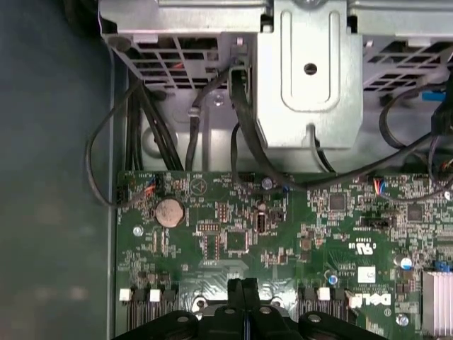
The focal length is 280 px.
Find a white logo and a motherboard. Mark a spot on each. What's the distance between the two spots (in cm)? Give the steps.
White logo: at (364, 248), depth ≈ 20.8 cm
Motherboard: at (342, 251), depth ≈ 20.8 cm
Gap across the image ≈ 1.7 cm
Depth gap = 20.8 - 20.8 = 0.0 cm
Distance = √(gap across the image² + depth gap²) = √(1.7² + 0.0²) = 1.7 cm
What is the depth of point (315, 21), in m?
0.128
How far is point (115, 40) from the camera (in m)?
0.138
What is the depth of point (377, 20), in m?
0.129
